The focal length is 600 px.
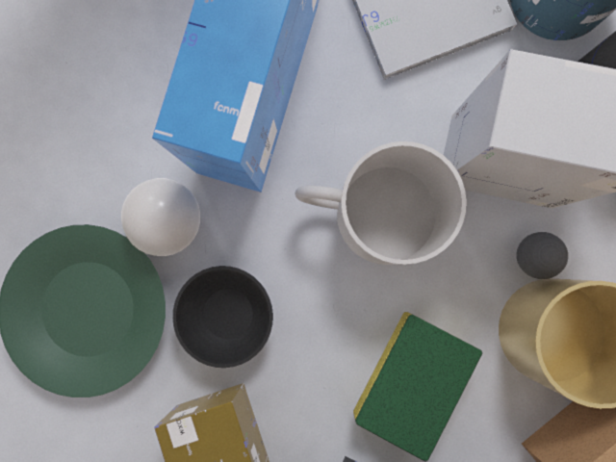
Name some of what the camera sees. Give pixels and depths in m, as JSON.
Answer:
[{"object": "ball", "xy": [161, 217], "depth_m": 0.478}, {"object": "bowl", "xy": [222, 317], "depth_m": 0.534}, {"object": "mug", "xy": [396, 204], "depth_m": 0.538}, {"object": "box", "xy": [559, 131], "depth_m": 0.378}]

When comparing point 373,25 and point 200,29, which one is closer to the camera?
point 200,29

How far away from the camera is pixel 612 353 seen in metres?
0.509

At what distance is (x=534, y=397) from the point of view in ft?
1.738

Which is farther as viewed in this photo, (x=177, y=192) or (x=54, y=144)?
(x=54, y=144)

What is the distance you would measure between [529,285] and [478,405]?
0.112 m

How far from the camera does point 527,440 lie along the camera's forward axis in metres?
0.523

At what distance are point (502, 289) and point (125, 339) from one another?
33.6cm

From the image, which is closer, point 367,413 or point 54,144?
point 367,413

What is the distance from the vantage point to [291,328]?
0.536 metres

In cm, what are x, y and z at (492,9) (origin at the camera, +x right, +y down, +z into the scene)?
(16.0, -19.3, 53.6)

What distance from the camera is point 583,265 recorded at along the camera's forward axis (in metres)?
0.536

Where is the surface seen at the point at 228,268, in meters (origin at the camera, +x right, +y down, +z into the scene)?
(-0.067, 0.031, 0.506)

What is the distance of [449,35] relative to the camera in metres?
0.535

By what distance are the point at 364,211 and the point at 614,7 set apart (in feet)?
0.822

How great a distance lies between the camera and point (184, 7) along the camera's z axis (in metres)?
0.556

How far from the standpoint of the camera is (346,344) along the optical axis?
535 millimetres

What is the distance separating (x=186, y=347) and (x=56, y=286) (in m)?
0.140
